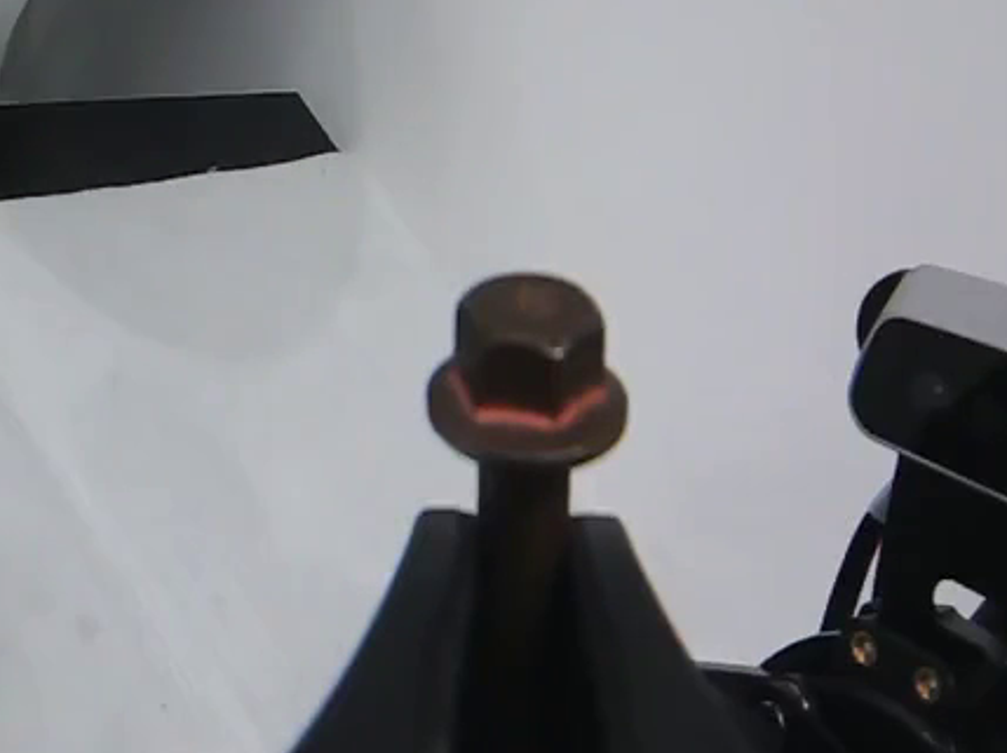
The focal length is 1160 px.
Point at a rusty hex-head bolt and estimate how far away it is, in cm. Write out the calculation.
Pixel: (524, 392)
Endpoints: (523, 463), (535, 275)
Size in pixels = sqrt((535 - 523)^2 + (463 - 275)^2) = 188 px
Physical size ≈ 1.7 cm
Depth = focal length * physical size / size in pixels = 1160 * 1.7 / 188 = 10.5 cm
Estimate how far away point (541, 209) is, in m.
0.571
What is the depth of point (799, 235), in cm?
49.9
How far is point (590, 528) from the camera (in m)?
0.112
